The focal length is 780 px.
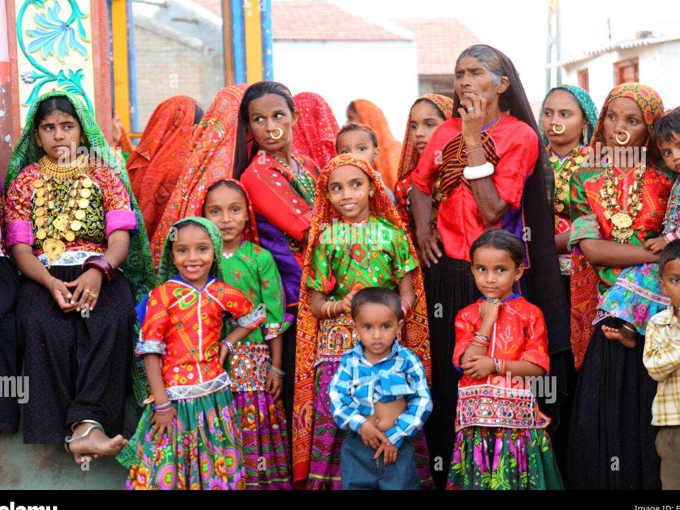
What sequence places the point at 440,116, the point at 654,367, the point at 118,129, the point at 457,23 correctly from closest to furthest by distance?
the point at 654,367, the point at 440,116, the point at 118,129, the point at 457,23

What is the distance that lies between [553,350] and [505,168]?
906 mm

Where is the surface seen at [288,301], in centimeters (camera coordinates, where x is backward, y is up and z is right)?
(-426, -25, -28)

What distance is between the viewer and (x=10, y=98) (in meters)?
4.73

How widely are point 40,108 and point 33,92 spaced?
21.5 inches

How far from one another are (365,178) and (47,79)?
2170 millimetres

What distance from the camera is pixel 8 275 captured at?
13.3 ft

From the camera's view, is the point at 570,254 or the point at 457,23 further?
the point at 457,23

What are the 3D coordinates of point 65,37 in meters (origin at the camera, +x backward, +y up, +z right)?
(-4.80, 1.32, -1.67)

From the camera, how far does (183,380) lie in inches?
147

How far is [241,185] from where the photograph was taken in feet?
13.9

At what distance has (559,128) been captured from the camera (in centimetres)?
494

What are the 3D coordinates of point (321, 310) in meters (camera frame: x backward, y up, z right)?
(-3.85, -0.27, -0.09)

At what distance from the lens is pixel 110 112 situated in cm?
493

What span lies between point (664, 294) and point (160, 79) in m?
21.9

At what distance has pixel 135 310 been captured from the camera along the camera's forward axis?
406cm

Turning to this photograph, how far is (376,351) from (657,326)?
123 centimetres

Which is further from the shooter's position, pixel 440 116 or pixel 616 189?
pixel 440 116

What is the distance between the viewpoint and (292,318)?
165 inches

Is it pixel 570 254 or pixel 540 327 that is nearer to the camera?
pixel 540 327

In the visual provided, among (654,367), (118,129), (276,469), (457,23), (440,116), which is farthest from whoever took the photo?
(457,23)

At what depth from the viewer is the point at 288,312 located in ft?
13.9

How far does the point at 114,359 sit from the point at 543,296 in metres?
2.17
